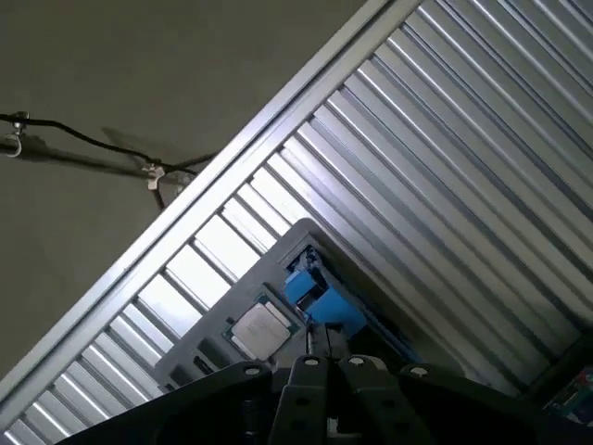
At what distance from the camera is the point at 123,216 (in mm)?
1074

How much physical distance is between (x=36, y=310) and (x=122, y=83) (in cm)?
72.4

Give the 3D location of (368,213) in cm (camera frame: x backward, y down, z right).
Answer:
(-33.9, -1.3, 6.7)

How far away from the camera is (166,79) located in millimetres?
1059

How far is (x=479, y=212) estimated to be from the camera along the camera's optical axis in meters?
0.34

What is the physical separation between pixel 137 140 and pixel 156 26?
0.34m

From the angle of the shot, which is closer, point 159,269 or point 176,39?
point 159,269

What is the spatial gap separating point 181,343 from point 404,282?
0.21m

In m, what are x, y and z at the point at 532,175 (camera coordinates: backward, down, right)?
(-0.334, -0.048, 0.218)

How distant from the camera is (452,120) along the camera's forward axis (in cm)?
33.6

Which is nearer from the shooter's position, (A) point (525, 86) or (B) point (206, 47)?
(A) point (525, 86)

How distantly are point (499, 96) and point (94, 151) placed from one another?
1079 millimetres

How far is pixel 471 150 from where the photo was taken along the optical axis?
1.102ft

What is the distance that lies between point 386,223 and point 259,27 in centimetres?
93.1

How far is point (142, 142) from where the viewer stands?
41.91 inches

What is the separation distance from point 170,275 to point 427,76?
0.990 feet

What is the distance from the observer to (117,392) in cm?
34.7

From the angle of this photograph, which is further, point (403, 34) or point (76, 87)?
point (76, 87)

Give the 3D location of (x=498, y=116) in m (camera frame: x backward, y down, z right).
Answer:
(-0.335, -0.102, 0.187)

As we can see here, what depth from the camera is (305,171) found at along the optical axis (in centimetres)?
34.0

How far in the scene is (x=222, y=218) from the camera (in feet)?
1.12
